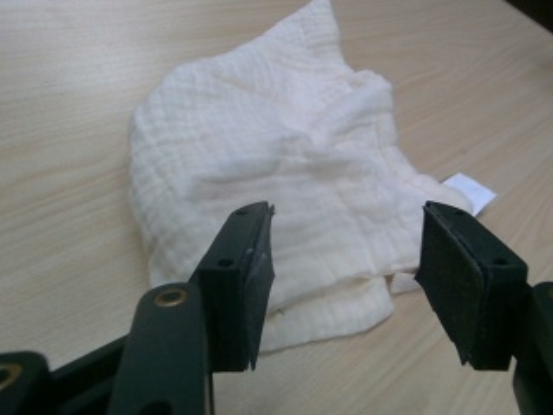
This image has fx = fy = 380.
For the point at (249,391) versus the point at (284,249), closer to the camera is the point at (249,391).
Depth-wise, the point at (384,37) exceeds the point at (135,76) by 10.6 cm.
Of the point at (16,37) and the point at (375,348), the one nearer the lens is the point at (375,348).
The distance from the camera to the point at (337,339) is 15.8 cm.
